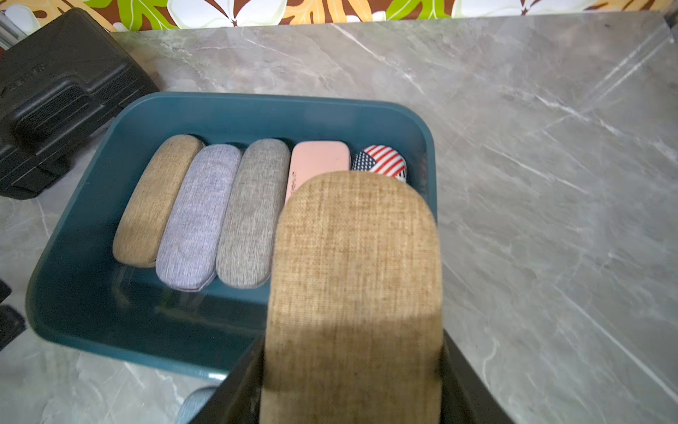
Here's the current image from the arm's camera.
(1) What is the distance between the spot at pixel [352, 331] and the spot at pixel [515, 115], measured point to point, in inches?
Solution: 14.4
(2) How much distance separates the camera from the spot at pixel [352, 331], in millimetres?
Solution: 72
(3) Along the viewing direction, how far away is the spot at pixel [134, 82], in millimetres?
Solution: 332
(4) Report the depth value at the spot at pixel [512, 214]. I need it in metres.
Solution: 0.270
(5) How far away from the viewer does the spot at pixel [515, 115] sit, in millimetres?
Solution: 313
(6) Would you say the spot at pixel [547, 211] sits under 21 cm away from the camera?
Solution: no
